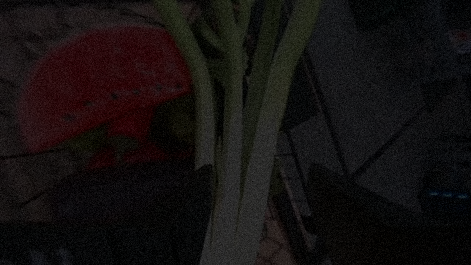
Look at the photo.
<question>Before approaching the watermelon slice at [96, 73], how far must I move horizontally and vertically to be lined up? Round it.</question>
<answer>0.11 m to the left and 0.04 m up.</answer>
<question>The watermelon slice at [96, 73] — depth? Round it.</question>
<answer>Approximately 0.17 m.</answer>
